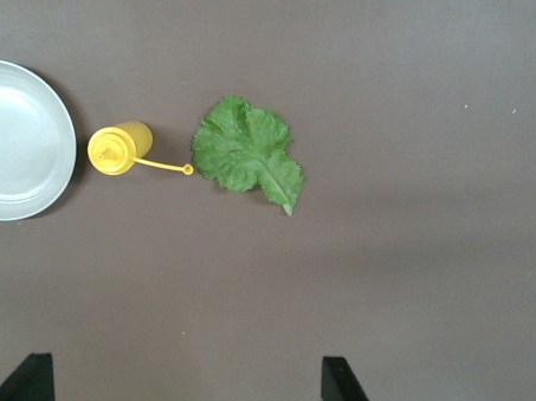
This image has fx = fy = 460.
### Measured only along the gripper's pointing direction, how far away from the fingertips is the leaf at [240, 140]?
42.7 centimetres.

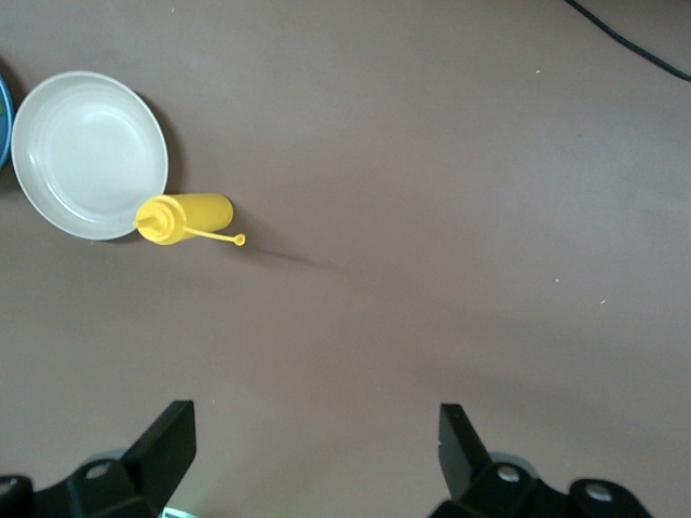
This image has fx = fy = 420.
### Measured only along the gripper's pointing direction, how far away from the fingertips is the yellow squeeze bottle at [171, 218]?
23.0 centimetres.

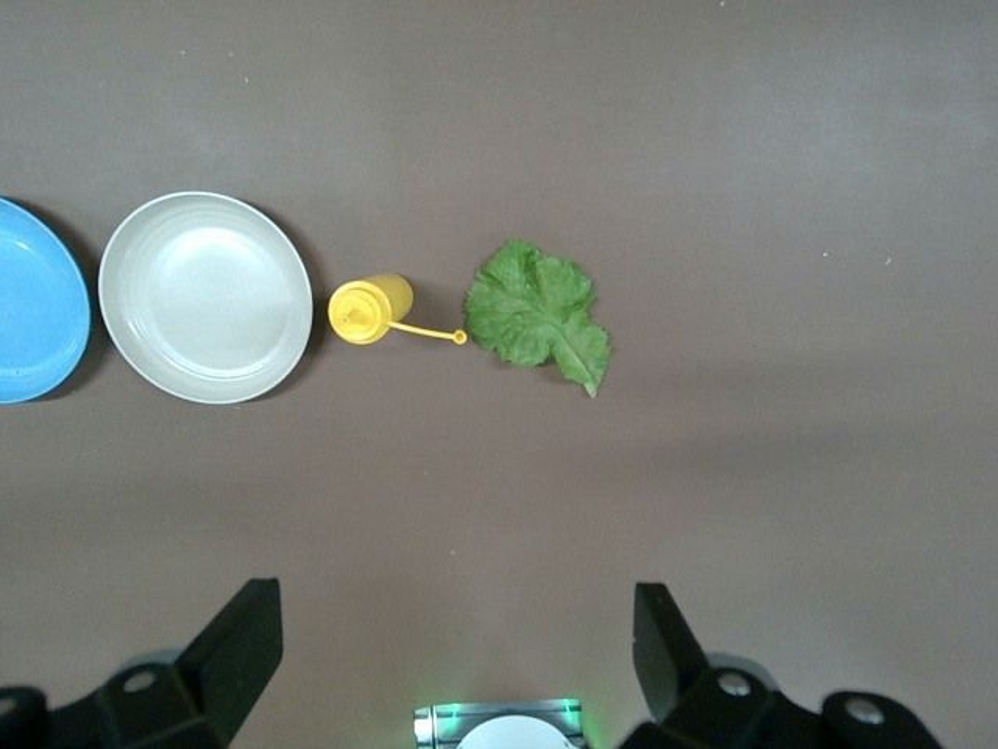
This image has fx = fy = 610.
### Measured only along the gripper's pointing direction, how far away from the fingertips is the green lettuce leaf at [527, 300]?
42.8 centimetres.

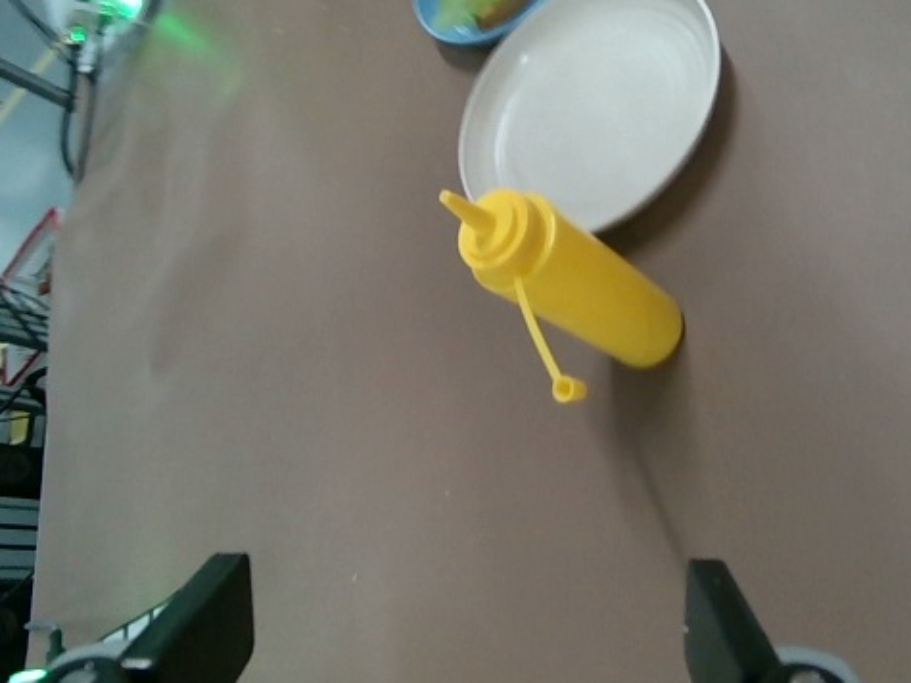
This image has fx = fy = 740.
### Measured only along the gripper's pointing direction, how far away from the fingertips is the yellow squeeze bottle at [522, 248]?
14.8 centimetres.

